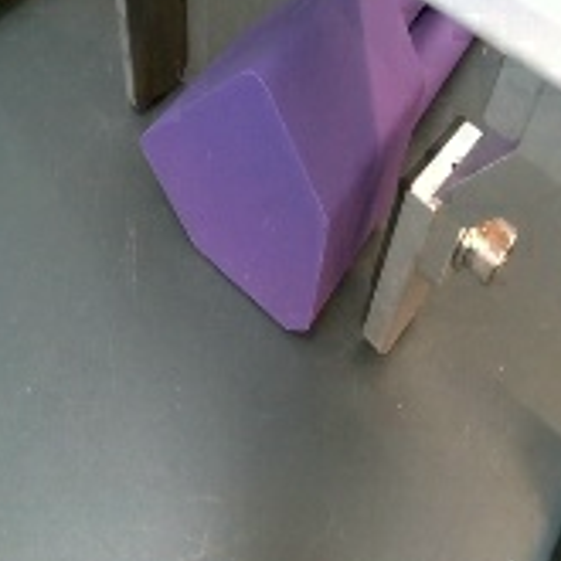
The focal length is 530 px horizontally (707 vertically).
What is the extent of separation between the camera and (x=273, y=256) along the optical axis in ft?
0.402

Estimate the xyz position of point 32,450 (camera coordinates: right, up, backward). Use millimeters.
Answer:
(-59, -31, -121)

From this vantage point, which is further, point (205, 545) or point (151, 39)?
point (151, 39)

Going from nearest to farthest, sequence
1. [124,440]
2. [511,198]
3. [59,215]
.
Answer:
[511,198] → [124,440] → [59,215]

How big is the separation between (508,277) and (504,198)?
0.167ft

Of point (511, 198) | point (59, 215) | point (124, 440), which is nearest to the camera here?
point (511, 198)

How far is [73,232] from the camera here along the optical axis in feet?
0.481

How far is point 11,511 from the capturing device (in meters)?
0.115

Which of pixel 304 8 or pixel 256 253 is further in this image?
pixel 256 253

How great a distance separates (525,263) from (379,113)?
0.064 meters

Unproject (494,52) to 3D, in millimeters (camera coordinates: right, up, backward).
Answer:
(71, 57, -186)

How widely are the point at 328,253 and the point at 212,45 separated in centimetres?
9.4

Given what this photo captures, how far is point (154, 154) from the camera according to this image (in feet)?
0.439

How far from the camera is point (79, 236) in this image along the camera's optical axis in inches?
5.76

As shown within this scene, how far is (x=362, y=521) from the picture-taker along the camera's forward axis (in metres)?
0.121

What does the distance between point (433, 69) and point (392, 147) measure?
3.8cm

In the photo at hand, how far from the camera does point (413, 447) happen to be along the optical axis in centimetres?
12.9

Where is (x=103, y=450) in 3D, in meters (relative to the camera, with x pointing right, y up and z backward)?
(-0.042, -0.030, -0.123)

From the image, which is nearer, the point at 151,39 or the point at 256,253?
the point at 256,253

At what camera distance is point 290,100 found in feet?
0.325

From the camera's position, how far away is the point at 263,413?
0.129 metres

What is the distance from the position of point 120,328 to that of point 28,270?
0.100ft

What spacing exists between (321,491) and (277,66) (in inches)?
2.79
